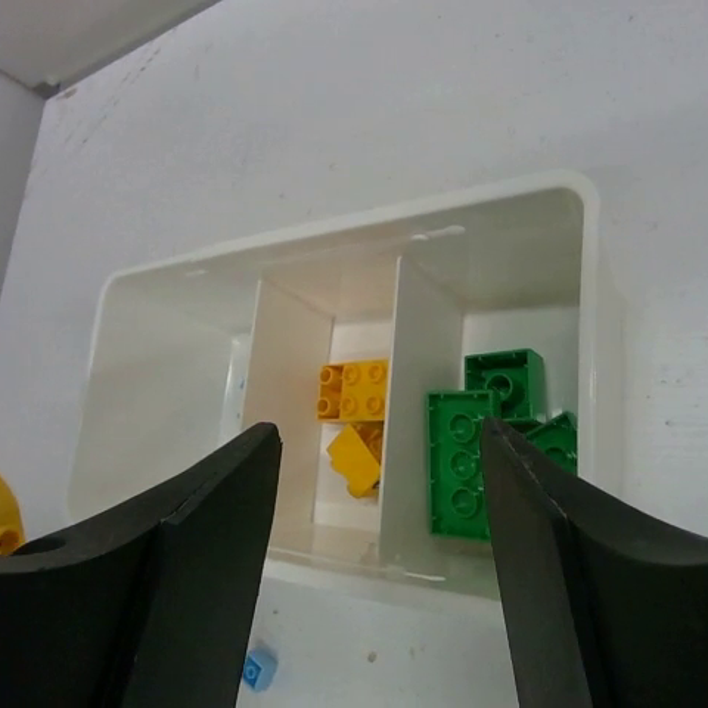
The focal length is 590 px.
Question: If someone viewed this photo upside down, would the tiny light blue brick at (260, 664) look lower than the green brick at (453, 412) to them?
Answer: no

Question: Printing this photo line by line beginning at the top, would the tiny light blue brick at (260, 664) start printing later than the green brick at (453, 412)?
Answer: yes

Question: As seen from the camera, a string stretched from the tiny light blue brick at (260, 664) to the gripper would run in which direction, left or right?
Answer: right

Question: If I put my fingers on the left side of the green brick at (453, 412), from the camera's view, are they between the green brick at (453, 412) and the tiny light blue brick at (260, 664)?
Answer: yes

